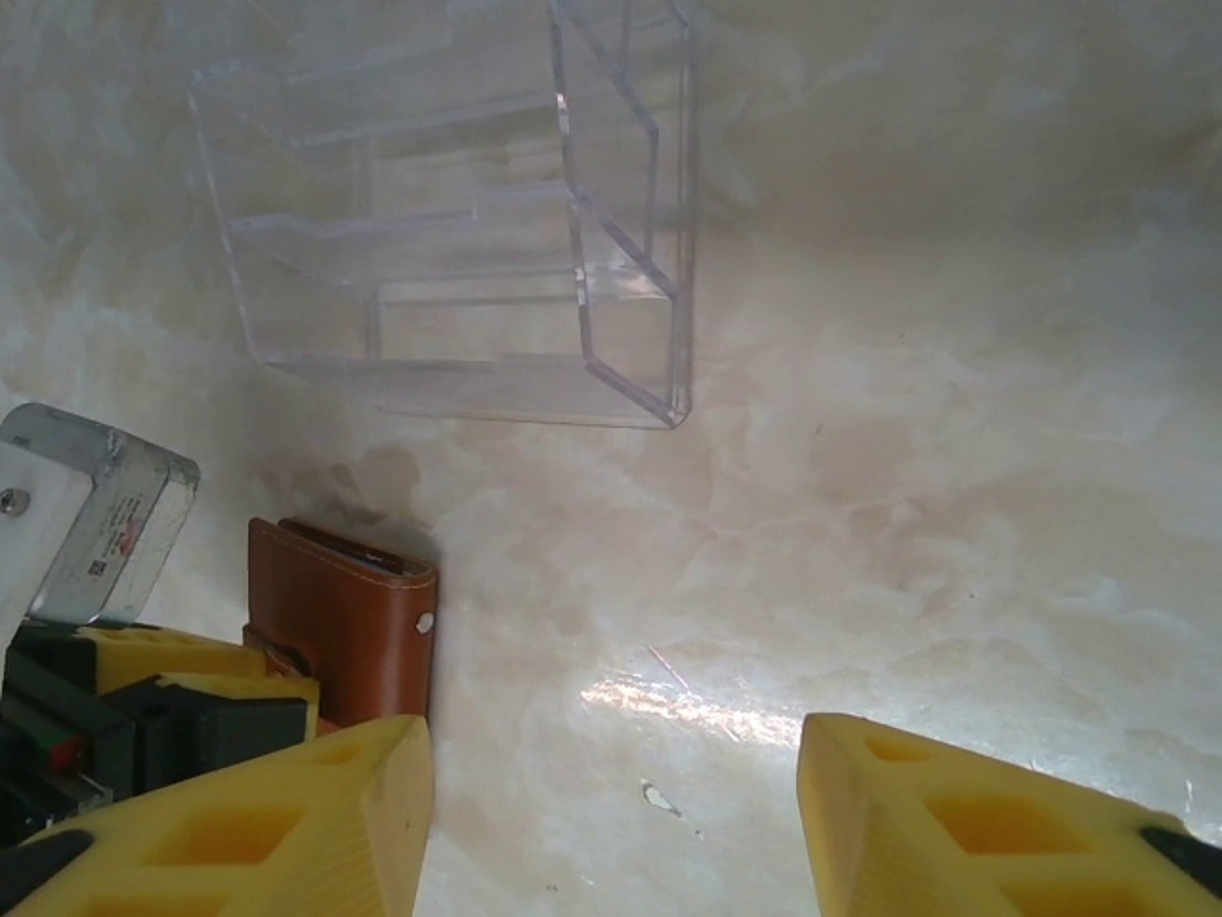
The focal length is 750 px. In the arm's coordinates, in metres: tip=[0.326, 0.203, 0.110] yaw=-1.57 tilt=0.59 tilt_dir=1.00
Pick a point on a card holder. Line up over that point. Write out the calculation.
Card holder: at (354, 621)
Spot straight below the gripper: (820, 561)
Error right in the picture ≈ -0.136 m
Error up in the picture ≈ -0.032 m
Picture right, in the arm's axes = (cos(yaw), sin(yaw)) = (cos(-1.57), sin(-1.57)) = (0.001, -1.000)
Picture up, in the arm's axes = (-sin(yaw), cos(yaw)) = (1.000, 0.001)
Move = error right · picture right + error up · picture up = -0.136 · (0.001, -1.000) + (-0.032) · (1.000, 0.001) = (-0.032, 0.136) m
Goal = tip + move = (0.326, 0.203) + (-0.032, 0.136) = (0.294, 0.339) m
Length of the move = √((-0.032)² + 0.136²) = 0.140 m
Lined up already (within 0.02 m)? 0.140 ≥ 0.02, so no
